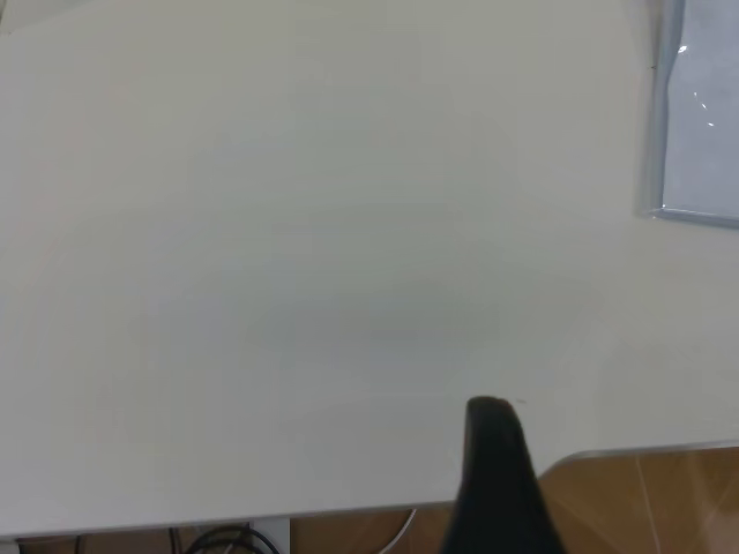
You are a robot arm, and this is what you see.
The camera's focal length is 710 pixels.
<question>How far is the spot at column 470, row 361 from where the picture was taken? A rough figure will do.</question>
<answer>49cm</answer>
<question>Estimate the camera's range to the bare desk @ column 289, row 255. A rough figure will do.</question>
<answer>53cm</answer>
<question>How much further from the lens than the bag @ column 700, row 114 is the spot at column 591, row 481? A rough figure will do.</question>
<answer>75cm</answer>
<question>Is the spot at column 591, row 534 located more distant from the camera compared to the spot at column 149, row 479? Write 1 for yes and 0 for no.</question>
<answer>1</answer>
